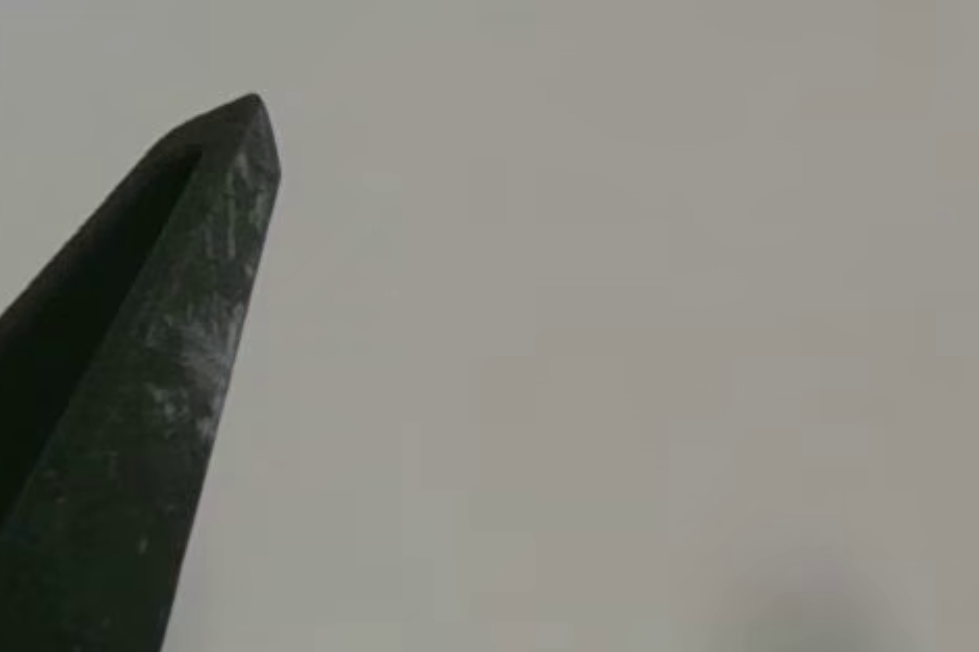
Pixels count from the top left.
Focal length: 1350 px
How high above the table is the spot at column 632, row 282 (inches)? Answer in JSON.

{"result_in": 0.0}

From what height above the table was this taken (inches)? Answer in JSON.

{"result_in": 7.3}

